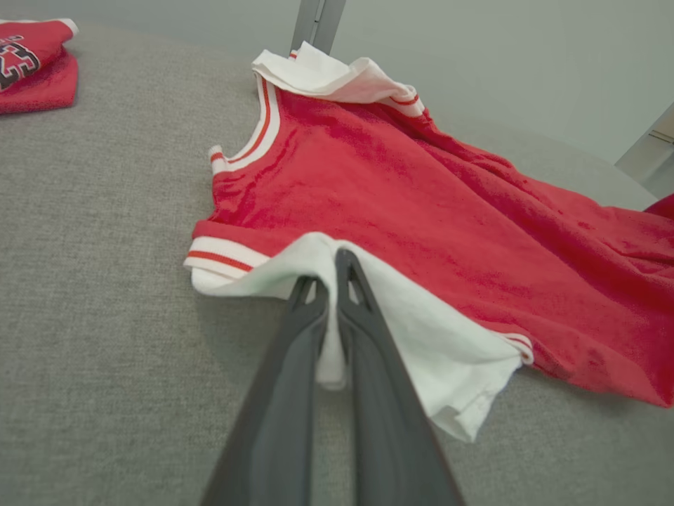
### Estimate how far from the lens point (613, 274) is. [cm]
23.1

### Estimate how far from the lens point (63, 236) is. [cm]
14.4

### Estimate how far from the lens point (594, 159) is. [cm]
53.6

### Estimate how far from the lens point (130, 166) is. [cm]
18.2

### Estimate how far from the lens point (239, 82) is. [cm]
29.4

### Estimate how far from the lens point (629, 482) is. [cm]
18.1

